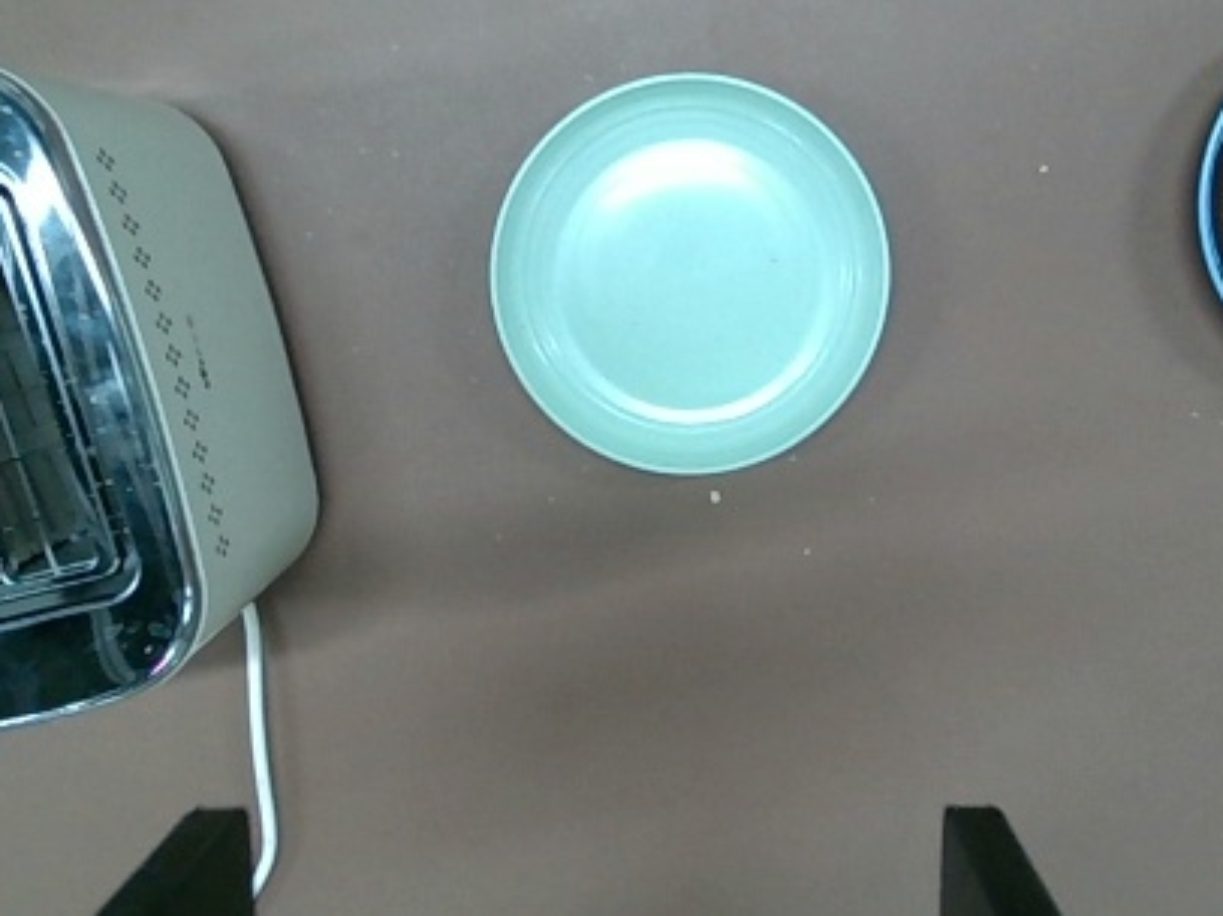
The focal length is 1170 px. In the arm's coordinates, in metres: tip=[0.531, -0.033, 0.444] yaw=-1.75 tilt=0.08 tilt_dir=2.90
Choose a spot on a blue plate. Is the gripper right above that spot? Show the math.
Blue plate: pixel (688, 248)
Where the gripper would land: (659, 362)
Gap right in the image ≈ 0.016 m
Gap up in the image ≈ 0.058 m
Image right, in the arm's axes = (cos(yaw), sin(yaw)) = (cos(-1.75), sin(-1.75)) = (-0.178, -0.984)
Image up, in the arm's axes = (-sin(yaw), cos(yaw)) = (0.984, -0.178)
Move = gap right × image right + gap up × image up = 0.016 × (-0.178, -0.984) + 0.058 × (0.984, -0.178) = (0.054, -0.026) m
Goal = tip + move = (0.531, -0.033) + (0.054, -0.026) = (0.585, -0.059) m
Length of the move = √(0.054² + (-0.026)²) = 0.060 m
Lined up (within 0.02 m)? 0.060 ≥ 0.02, so no
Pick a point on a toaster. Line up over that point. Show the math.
Toaster: pixel (46, 233)
Where the gripper would land: (659, 362)
Gap right in the image ≈ -0.215 m
Gap up in the image ≈ 0.078 m
Image right, in the arm's axes = (cos(yaw), sin(yaw)) = (cos(-1.75), sin(-1.75)) = (-0.178, -0.984)
Image up, in the arm's axes = (-sin(yaw), cos(yaw)) = (0.984, -0.178)
Move = gap right × image right + gap up × image up = -0.215 × (-0.178, -0.984) + 0.078 × (0.984, -0.178) = (0.115, 0.198) m
Goal = tip + move = (0.531, -0.033) + (0.115, 0.198) = (0.646, 0.165) m
Length of the move = √(0.115² + 0.198²) = 0.229 m
Lined up to begin with (within 0.02 m)? 0.229 ≥ 0.02, so no
